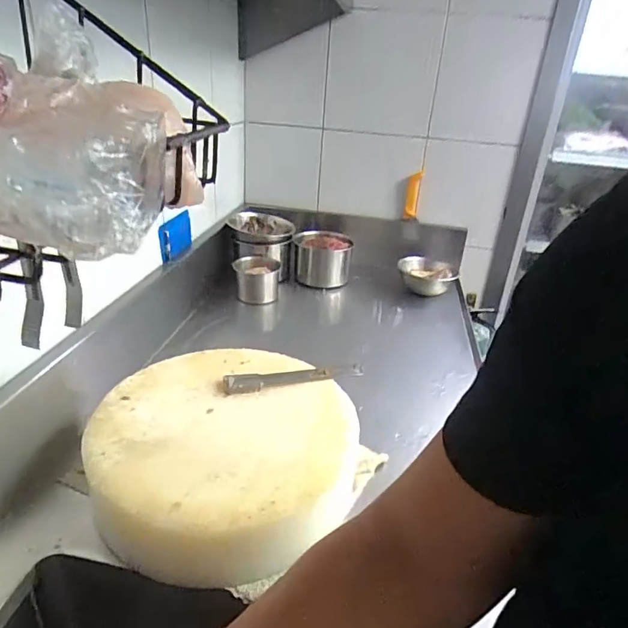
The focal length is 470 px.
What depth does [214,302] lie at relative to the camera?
1188 mm

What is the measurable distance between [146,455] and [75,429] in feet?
0.63

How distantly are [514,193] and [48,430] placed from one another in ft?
4.28

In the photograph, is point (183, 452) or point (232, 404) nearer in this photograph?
point (183, 452)

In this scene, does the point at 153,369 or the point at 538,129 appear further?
the point at 538,129

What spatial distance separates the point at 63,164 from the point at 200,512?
0.45 m

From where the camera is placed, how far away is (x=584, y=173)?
1.73m

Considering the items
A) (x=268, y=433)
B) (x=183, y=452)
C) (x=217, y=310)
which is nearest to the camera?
(x=183, y=452)

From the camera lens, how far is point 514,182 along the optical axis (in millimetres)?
1350

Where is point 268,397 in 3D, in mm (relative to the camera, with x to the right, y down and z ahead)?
(-70, 127, 723)

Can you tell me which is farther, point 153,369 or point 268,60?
point 268,60

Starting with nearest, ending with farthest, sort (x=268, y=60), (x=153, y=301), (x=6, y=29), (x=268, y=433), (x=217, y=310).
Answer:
(x=6, y=29), (x=268, y=433), (x=153, y=301), (x=217, y=310), (x=268, y=60)

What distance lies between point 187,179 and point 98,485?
385mm

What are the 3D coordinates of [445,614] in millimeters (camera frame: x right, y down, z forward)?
(83, 190, 299)

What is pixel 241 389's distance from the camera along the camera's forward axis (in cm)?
72.4

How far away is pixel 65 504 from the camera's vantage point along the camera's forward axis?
2.243 ft

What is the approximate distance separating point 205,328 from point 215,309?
0.06m

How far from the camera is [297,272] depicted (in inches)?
52.23

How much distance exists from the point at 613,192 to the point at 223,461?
1807mm

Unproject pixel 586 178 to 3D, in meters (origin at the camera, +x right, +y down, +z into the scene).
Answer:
(1.004, -0.498, 1.738)

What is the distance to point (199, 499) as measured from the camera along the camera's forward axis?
0.54m

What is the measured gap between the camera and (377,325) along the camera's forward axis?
1.20 meters

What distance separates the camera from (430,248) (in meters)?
1.48
